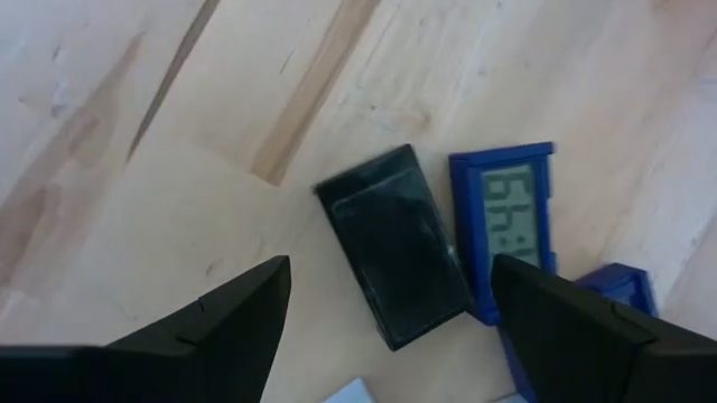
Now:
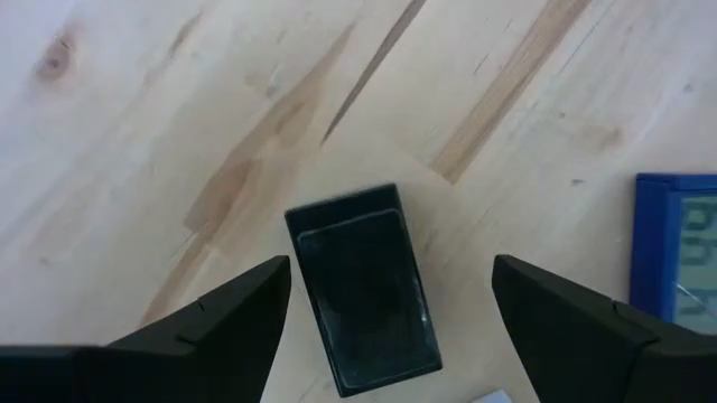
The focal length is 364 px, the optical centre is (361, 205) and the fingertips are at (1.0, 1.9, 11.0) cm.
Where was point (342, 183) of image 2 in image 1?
[160, 200]
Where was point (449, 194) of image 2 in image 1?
[275, 196]
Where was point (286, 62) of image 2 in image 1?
[69, 78]
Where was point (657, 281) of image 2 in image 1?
[472, 251]
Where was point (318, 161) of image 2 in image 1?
[128, 179]
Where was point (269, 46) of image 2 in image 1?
[45, 62]
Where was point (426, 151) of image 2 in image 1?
[244, 156]
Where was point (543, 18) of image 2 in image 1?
[342, 13]
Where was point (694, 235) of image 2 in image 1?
[499, 204]
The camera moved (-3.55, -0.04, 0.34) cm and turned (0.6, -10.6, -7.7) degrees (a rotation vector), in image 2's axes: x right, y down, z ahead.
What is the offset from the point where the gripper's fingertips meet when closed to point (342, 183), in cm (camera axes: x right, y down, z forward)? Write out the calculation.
In image 1: (160, 200)
Lens distortion: small
With the camera's turn undone = (160, 200) rotated by (-0.6, 10.6, 7.7) degrees = (242, 184)
Parallax in x = 242 - 342 = -100 px
Pixels from centre = 242 - 361 = -119 px
Depth = (focal length * move right - pixels from centre * move ahead) / parallax = (364 * (-3.55) - (-119) * 0.34) / (-100) = (-1292.2 - (-40.46)) / (-100) = -1251.74 / (-100) = 12.5 cm
Right of the camera = (x - centre x) * depth / focal length = (342 - 361) * 12.5 / 364 = -0.7 cm
Down from the camera = (y - centre y) * depth / focal length = (183 - 205) * 12.5 / 364 = -0.8 cm
From the fingertips = (right, down, depth) - fingertips = (-0.7, -0.8, 12.5) - (1.0, 1.9, 11.0) = (-1.7, -2.7, 1.5) cm
Is that point where the fingertips would close? no
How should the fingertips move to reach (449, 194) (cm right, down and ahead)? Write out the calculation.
In image 1: (275, 196)
Lens distortion: small
With the camera's turn undone = (275, 196) rotated by (-0.6, 10.6, 7.7) degrees = (345, 193)
Parallax in x = 345 - 449 = -104 px
Pixels from centre = 345 - 361 = -16 px
Depth = (focal length * move right - pixels from centre * move ahead) / parallax = (364 * (-3.55) - (-16) * 0.34) / (-104) = (-1292.2 - (-5.44)) / (-104) = -1286.76 / (-104) = 12.4 cm
Right of the camera = (x - centre x) * depth / focal length = (449 - 361) * 12.4 / 364 = 3.0 cm
Down from the camera = (y - centre y) * depth / focal length = (194 - 205) * 12.4 / 364 = -0.4 cm
From the fingertips = (right, down, depth) - fingertips = (3.0, -0.4, 12.4) - (1.0, 1.9, 11.0) = (2.0, -2.3, 1.4) cm
Is that point where the fingertips would close? no
